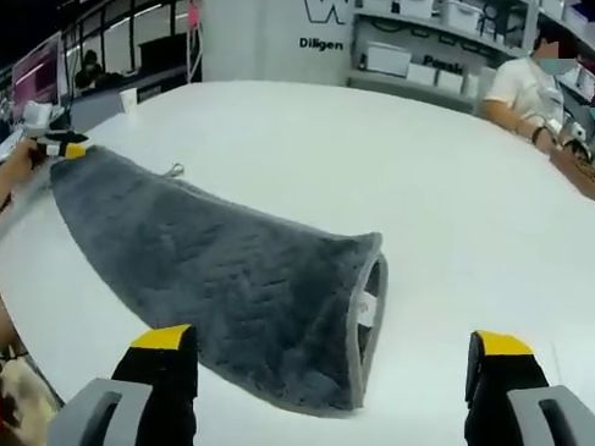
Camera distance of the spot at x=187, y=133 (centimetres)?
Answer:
54.2 centimetres or so.
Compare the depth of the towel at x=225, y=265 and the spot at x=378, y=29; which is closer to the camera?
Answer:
It looks like the towel at x=225, y=265 is nearer.
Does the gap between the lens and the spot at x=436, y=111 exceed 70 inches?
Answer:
No.
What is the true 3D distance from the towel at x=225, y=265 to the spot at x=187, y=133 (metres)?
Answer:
~0.431 metres
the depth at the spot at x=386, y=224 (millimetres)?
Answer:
It's roughly 306 millimetres from the lens.
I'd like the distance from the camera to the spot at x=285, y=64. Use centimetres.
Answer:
The depth is 238.4 centimetres.
